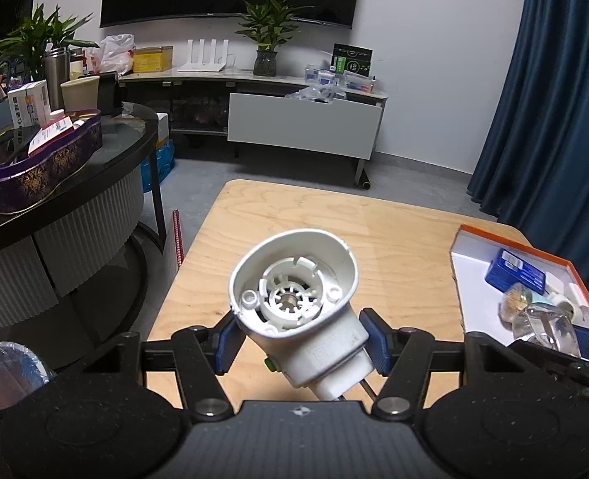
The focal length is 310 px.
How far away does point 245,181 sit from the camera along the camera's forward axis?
1.586ft

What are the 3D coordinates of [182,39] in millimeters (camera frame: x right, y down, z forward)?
(-562, -992, 1239)

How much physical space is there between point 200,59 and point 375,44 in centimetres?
84.1

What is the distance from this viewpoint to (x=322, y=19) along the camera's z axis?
3.777 feet

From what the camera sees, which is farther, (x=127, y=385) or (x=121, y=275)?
(x=121, y=275)

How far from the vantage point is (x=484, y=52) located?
3.830 ft

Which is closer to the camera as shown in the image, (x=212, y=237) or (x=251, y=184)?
(x=212, y=237)

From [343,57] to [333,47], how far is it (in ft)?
0.355

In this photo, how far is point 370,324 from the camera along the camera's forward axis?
12.3cm

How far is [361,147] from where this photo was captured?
45.05 inches

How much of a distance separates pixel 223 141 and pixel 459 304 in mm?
1529

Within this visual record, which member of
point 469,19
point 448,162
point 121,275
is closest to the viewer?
point 121,275

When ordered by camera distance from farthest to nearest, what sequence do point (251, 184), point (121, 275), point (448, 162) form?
point (448, 162) > point (121, 275) > point (251, 184)

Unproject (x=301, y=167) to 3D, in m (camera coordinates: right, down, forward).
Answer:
(0.030, -0.339, 1.440)

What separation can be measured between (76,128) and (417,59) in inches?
59.20

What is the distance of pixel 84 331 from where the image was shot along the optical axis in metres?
0.548

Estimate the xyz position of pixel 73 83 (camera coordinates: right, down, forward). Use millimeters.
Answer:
(-409, -290, 410)

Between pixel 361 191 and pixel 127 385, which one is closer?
pixel 127 385

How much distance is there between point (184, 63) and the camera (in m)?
1.309

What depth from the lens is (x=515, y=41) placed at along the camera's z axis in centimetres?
108.1

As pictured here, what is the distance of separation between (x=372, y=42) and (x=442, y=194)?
0.846 m

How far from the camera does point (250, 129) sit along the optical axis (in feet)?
3.668

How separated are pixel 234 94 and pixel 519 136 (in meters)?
1.267
